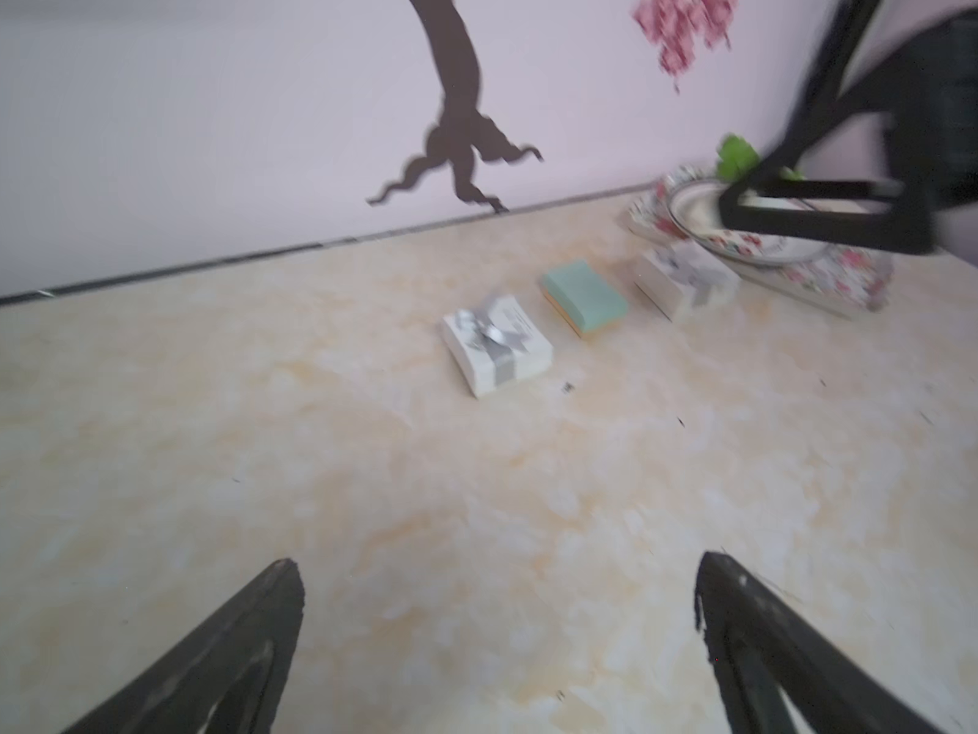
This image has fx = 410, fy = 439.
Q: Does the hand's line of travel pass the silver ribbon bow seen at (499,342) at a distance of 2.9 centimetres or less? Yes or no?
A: no
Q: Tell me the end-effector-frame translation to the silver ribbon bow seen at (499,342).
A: right by 0.5 centimetres, then down by 7.0 centimetres, then forward by 26.3 centimetres
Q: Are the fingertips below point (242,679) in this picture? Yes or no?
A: no
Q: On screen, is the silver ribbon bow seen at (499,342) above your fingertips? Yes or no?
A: yes
